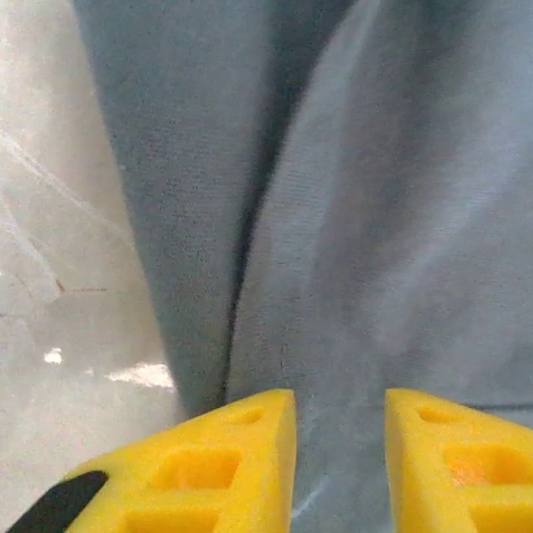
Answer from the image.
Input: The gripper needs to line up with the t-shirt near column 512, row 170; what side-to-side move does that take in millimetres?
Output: right by 38 mm
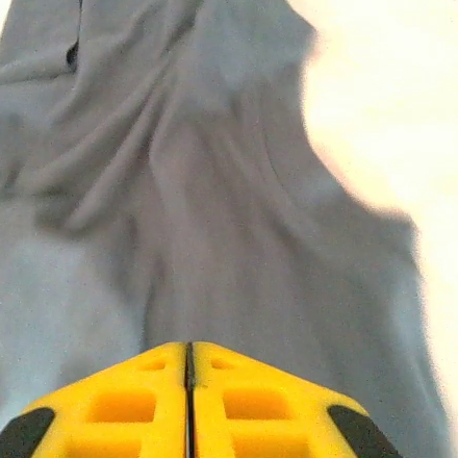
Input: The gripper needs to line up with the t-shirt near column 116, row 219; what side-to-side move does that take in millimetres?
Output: left by 50 mm
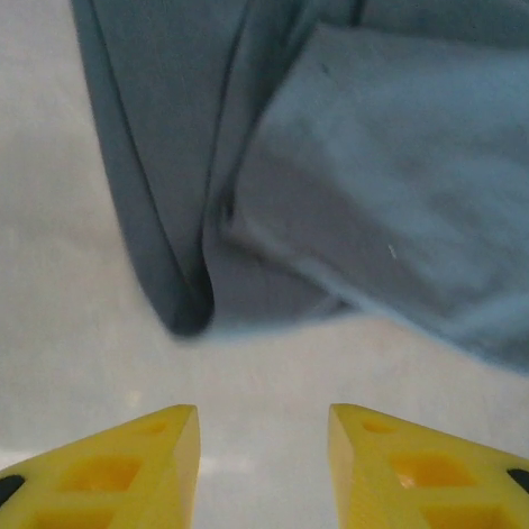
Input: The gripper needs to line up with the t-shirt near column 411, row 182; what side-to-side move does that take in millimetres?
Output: right by 62 mm
